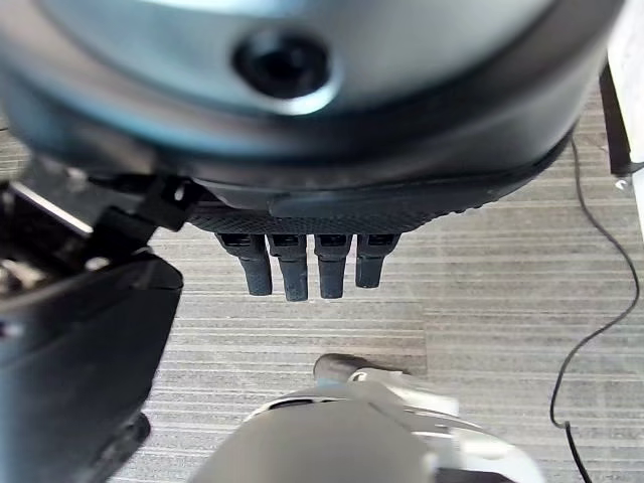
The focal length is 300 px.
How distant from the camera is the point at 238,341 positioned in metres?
0.648

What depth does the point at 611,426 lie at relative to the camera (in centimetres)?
54.2

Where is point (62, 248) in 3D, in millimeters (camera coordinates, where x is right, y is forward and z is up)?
(-51, 60, 1)

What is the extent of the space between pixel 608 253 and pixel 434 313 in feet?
1.155

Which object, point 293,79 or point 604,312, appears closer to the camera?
point 293,79

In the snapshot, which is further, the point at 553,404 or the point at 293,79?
the point at 553,404

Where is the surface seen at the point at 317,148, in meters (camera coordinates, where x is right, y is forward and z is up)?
(-0.001, 0.057, 0.019)

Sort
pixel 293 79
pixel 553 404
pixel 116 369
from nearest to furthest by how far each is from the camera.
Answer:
pixel 293 79, pixel 116 369, pixel 553 404

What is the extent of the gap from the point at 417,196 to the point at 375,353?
583mm

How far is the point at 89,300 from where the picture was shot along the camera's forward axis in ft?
0.204

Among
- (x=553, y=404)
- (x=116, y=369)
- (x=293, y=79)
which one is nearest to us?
(x=293, y=79)

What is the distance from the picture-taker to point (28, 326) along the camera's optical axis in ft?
0.183

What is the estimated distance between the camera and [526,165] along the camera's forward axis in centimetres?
6.8

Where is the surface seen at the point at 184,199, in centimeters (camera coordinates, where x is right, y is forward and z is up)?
(-2.8, 6.2, 1.1)

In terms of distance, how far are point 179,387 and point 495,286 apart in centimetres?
68.4

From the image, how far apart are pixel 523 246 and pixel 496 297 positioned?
0.116m

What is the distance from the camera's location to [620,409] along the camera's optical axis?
54.3cm

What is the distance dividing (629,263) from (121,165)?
81.6 centimetres

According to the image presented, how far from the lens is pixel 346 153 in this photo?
0.058 m

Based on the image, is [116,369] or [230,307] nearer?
[116,369]

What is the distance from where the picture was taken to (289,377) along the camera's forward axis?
2.042ft

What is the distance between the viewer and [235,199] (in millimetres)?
68

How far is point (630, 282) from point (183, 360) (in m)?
0.907
